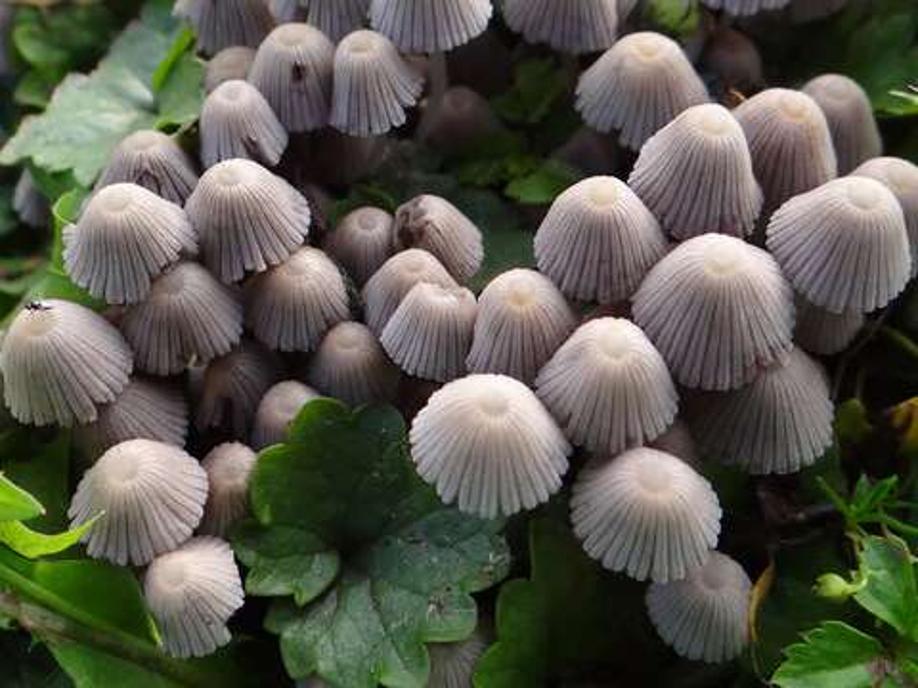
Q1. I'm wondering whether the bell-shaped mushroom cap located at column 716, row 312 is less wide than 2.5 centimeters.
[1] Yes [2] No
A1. [1] Yes

